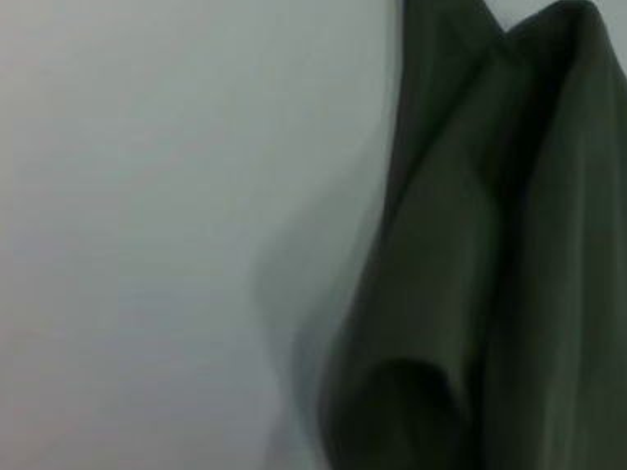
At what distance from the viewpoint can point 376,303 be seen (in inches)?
8.32

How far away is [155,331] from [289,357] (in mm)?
36

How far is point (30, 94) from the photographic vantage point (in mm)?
166

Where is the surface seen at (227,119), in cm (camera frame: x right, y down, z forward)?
(-1.8, -2.4, 20.4)

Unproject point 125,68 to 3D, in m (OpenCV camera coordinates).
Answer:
(-0.035, -0.031, 0.185)

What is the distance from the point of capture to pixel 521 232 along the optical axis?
0.799 ft

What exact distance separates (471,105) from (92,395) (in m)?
0.15

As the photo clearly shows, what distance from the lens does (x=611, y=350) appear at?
26.3cm

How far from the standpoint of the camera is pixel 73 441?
15.6cm

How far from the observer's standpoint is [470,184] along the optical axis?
0.25 m

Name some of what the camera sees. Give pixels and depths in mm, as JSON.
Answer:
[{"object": "shirt", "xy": [591, 298], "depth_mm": 256}]

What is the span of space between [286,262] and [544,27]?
0.424ft

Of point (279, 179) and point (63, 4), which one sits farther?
point (279, 179)

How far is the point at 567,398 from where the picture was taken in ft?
0.77

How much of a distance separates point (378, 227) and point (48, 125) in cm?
9.5

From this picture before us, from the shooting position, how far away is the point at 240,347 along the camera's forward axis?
191 mm

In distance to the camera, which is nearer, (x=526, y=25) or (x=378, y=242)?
(x=378, y=242)

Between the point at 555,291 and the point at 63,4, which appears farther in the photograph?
the point at 555,291
